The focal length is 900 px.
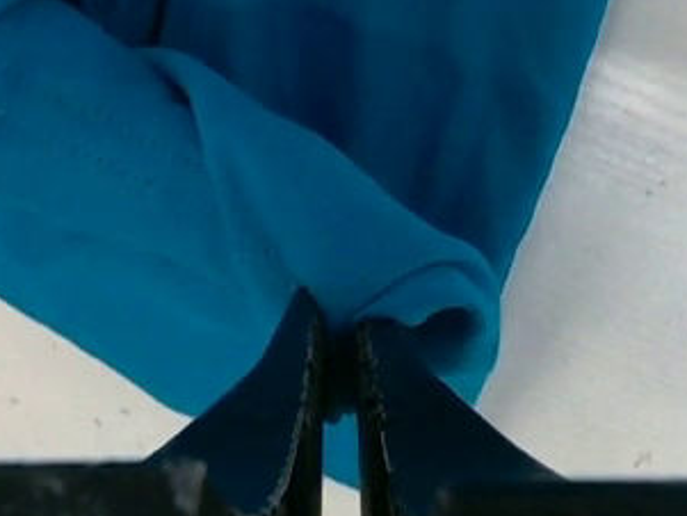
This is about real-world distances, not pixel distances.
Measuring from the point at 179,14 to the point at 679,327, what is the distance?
0.143 meters

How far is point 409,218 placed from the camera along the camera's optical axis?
13.7 cm

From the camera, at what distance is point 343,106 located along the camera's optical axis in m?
0.208

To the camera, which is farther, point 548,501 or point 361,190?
point 361,190

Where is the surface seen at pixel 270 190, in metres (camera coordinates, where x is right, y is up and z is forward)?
(-0.011, 0.011, 0.139)

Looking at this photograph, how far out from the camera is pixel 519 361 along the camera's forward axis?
0.801 ft

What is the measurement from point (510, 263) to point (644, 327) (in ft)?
0.124

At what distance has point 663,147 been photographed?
197 mm

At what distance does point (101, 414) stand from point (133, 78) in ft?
0.636

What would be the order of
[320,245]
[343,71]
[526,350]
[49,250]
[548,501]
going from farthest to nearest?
[526,350], [343,71], [49,250], [320,245], [548,501]

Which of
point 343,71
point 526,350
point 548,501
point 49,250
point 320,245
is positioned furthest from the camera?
point 526,350

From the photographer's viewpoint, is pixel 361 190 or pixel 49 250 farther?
pixel 49 250

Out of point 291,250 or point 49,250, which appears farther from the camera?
point 49,250

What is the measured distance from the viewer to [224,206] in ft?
0.471

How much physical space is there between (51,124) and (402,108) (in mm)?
82

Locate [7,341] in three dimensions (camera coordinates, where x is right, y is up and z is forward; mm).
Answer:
(-118, -29, 319)

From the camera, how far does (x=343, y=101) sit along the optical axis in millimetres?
208

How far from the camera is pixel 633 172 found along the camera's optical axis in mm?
203

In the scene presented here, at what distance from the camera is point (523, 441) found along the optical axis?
25.9cm

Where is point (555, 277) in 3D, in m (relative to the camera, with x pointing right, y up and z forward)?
(0.053, -0.005, 0.226)

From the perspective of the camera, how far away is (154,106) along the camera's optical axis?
0.501 feet

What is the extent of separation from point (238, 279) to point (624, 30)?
0.323 ft

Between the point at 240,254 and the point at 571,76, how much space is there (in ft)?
0.284
